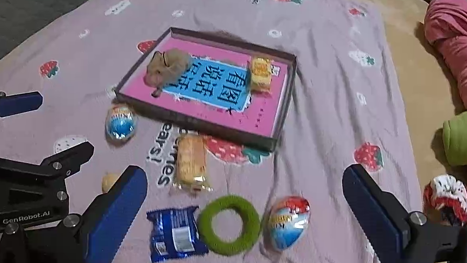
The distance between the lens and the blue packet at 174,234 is 25.0cm.
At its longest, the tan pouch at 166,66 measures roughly 9.7cm.
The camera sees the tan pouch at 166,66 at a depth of 46.1cm.
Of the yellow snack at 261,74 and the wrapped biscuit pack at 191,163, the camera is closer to the wrapped biscuit pack.
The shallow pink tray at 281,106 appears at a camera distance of 45.4cm.
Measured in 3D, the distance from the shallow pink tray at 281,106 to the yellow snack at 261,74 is 7.1cm.
